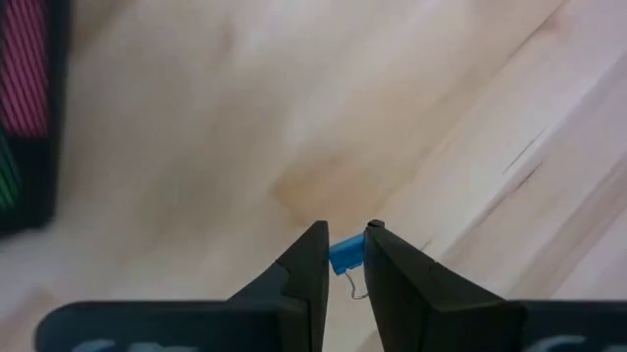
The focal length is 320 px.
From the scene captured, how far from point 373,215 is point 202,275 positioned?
0.09m

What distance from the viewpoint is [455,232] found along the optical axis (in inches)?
6.68

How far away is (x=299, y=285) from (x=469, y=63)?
14.7cm

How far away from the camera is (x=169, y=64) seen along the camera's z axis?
0.442 feet

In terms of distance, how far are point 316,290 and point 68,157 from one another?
0.13 meters

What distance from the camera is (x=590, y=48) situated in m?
0.17

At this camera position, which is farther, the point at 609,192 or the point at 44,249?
the point at 609,192

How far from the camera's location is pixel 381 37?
5.87 inches

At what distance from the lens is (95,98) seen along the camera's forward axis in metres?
0.13

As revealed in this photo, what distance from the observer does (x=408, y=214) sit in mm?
163

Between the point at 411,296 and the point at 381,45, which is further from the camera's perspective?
the point at 381,45

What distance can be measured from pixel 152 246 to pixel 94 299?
0.04 meters

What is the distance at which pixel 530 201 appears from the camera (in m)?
0.18

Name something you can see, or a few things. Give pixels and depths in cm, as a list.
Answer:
- small blue clip (345, 256): 10.3 cm

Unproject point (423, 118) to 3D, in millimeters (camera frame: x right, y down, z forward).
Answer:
(55, -29, 158)

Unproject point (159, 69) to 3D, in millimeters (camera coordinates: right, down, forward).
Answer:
(-65, -45, 134)

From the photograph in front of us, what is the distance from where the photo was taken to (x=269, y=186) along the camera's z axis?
0.489 feet
